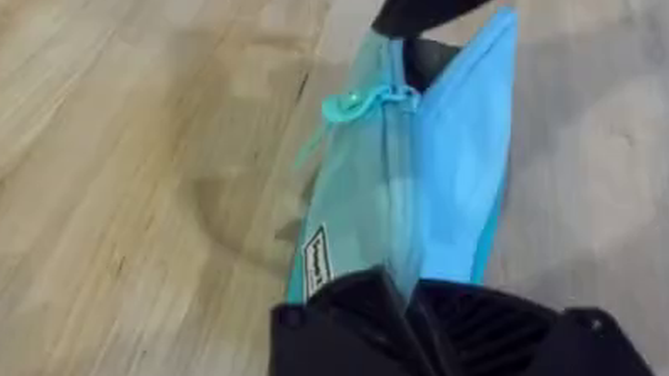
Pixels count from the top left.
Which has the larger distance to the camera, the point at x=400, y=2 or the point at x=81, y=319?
point at x=81, y=319
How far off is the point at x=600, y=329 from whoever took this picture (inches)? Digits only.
5.3
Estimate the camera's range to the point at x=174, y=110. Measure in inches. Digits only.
14.8
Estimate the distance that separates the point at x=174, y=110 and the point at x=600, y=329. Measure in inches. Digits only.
11.7
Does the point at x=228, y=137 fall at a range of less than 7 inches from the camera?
no
